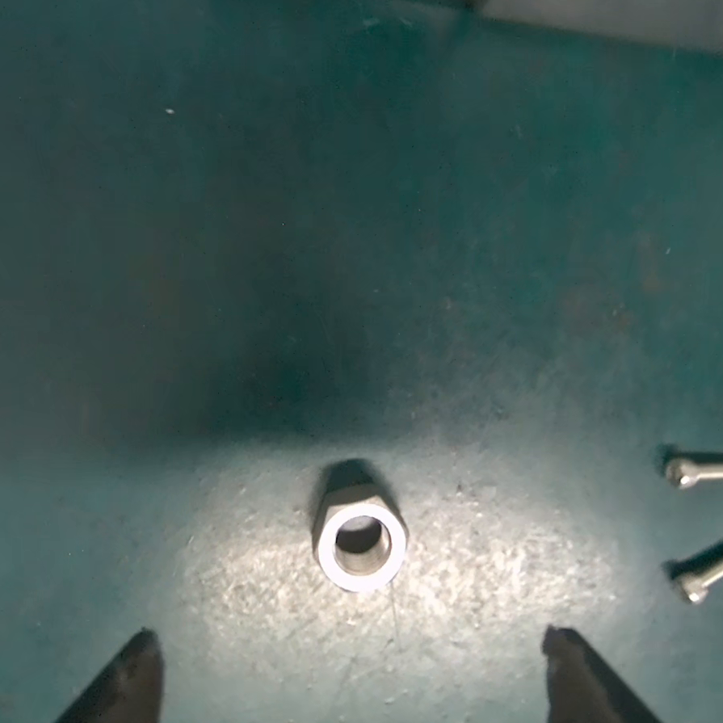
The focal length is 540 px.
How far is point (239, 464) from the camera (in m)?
0.152
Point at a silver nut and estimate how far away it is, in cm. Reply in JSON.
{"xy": [357, 535], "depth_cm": 15.4}
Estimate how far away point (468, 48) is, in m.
0.146
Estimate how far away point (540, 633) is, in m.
0.168
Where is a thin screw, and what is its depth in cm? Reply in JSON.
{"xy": [691, 583], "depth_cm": 16.6}
